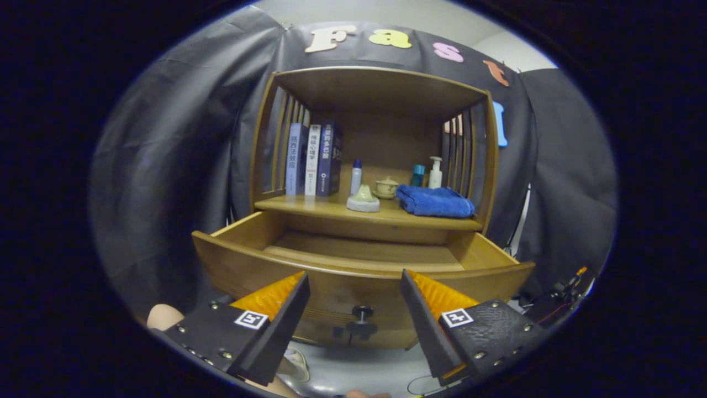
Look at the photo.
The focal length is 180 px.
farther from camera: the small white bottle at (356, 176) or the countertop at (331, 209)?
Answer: The small white bottle.
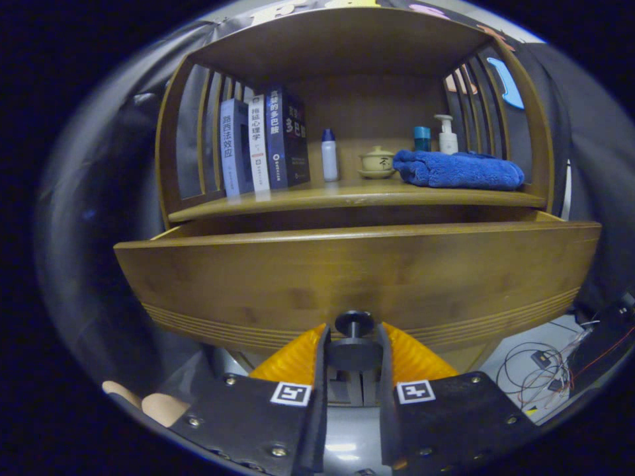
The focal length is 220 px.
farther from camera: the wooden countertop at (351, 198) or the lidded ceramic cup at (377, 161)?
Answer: The lidded ceramic cup.
